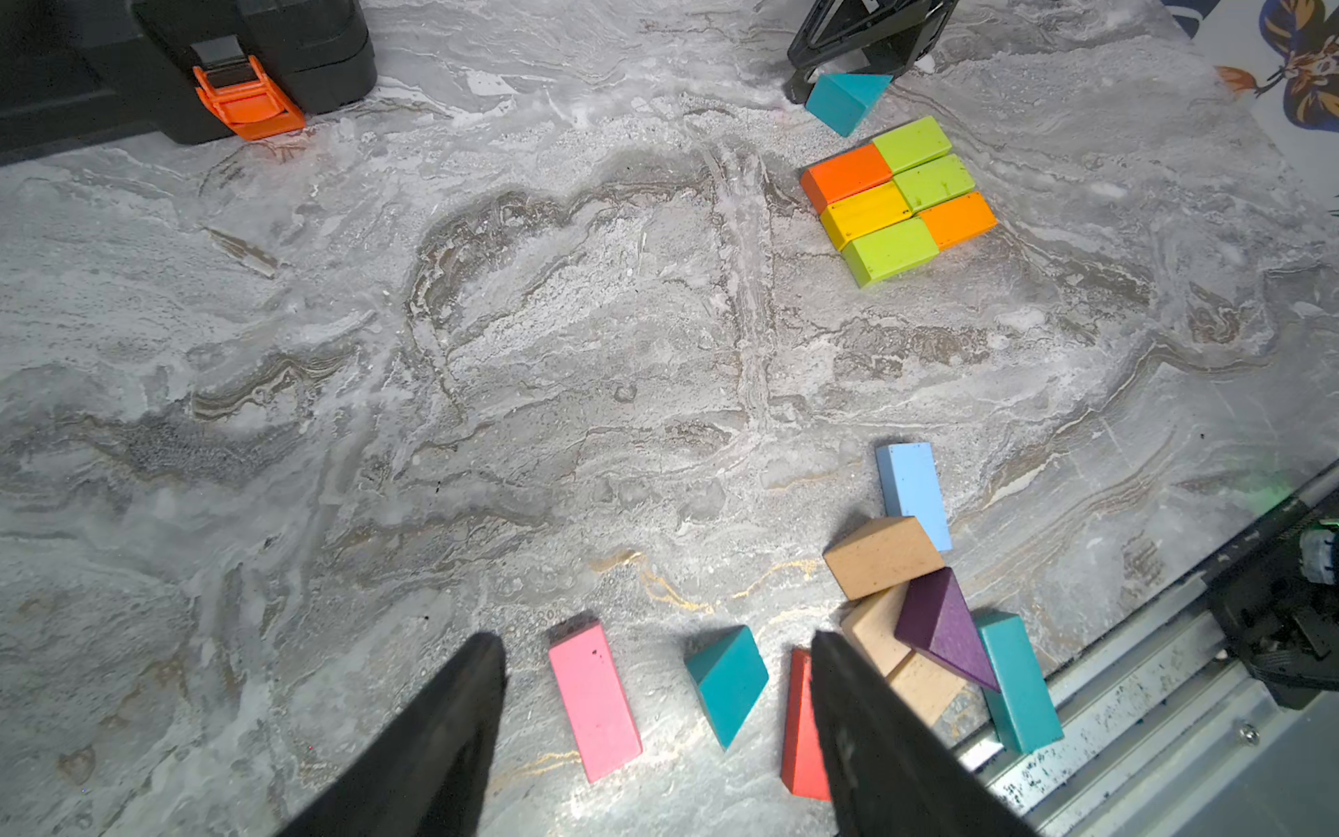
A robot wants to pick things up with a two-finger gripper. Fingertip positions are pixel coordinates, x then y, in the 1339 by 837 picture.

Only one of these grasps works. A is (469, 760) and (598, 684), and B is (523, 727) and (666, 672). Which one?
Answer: B

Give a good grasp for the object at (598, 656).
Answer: [[549, 718], [640, 670]]

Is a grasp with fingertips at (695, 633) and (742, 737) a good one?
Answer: Yes

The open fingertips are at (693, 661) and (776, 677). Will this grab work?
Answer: No

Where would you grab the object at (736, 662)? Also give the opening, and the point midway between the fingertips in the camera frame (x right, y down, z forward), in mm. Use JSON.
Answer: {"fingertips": [[706, 625], [757, 725]], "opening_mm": 52, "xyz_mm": [38, 139, 249]}

